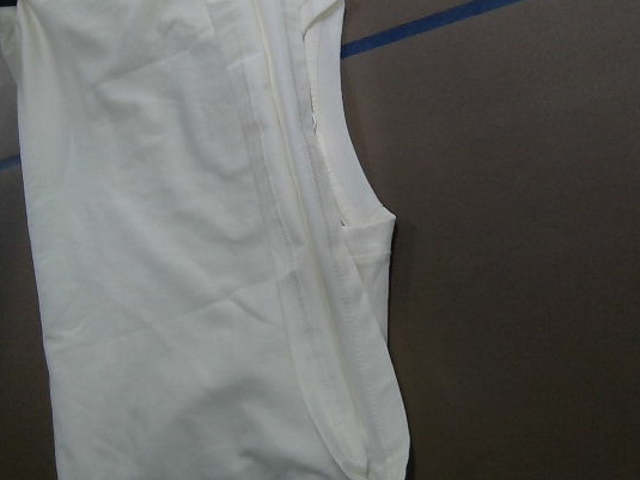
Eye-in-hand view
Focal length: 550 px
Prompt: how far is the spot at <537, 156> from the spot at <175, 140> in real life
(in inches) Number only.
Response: 10.8

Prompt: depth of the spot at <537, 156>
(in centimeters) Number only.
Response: 31.4

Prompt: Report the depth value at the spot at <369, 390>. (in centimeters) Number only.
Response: 34.2

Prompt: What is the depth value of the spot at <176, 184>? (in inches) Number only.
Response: 17.2

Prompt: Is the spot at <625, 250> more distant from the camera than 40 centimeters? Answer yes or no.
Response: No.

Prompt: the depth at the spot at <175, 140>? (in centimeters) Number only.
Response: 44.5

